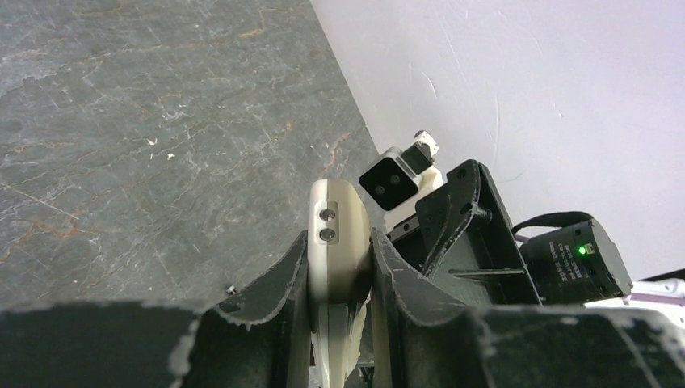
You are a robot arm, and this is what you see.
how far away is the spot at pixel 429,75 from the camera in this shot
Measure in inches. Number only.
30.3

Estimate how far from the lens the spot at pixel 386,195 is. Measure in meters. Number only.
0.299

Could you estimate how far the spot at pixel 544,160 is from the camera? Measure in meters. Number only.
0.697

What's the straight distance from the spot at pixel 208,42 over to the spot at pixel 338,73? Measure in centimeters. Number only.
34.8

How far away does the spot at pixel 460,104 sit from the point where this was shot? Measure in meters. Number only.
0.751

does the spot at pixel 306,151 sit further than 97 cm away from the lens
No.

